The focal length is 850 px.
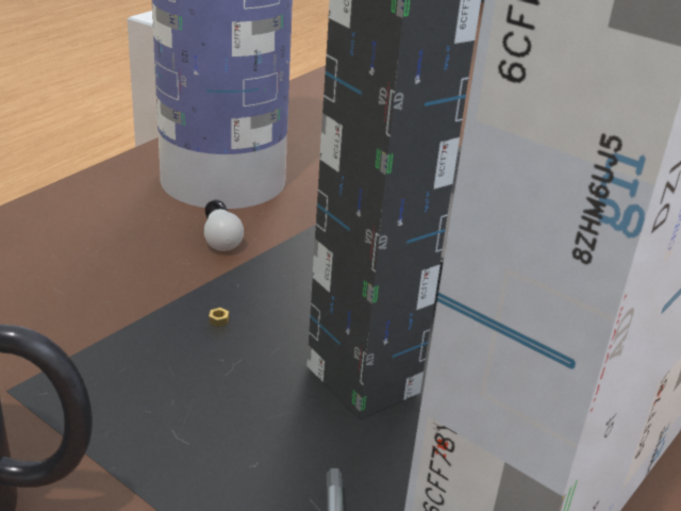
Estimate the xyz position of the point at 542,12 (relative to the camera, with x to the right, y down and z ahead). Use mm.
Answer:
(50, -60, 209)

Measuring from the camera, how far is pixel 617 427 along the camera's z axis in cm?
28.7

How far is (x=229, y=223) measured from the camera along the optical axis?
0.506 m

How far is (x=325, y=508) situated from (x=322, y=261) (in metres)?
0.109

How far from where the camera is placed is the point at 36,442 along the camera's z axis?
1.228ft

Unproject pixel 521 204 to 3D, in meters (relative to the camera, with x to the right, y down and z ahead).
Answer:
(0.050, -0.014, 0.233)

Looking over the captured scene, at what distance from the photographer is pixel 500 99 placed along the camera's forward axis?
226 millimetres

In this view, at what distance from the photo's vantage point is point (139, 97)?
5.743 ft

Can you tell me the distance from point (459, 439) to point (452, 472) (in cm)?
1.6

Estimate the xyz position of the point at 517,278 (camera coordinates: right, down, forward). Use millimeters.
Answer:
(51, 7, 244)

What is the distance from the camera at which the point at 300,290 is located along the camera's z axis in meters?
0.489

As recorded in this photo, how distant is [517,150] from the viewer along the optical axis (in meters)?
0.228

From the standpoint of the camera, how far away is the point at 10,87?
2676 millimetres

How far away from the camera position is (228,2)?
19.42 inches

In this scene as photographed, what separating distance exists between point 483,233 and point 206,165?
332mm
